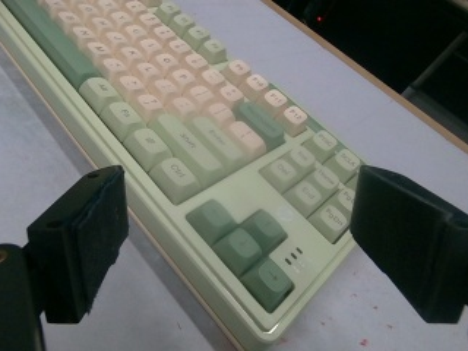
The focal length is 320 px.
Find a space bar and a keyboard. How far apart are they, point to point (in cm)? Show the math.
Space bar: pixel (76, 68), depth: about 18.6 cm
Keyboard: pixel (242, 171), depth: about 18.3 cm
Gap across the image: about 11.5 cm
Depth gap = 18.6 - 18.3 = 0.3 cm
Straight-line distance = sqrt(gap across the image^2 + depth gap^2) = sqrt(11.5^2 + 0.3^2) = 11.5 cm
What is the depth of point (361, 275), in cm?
19.8
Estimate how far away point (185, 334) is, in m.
0.139
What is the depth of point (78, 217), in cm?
6.9
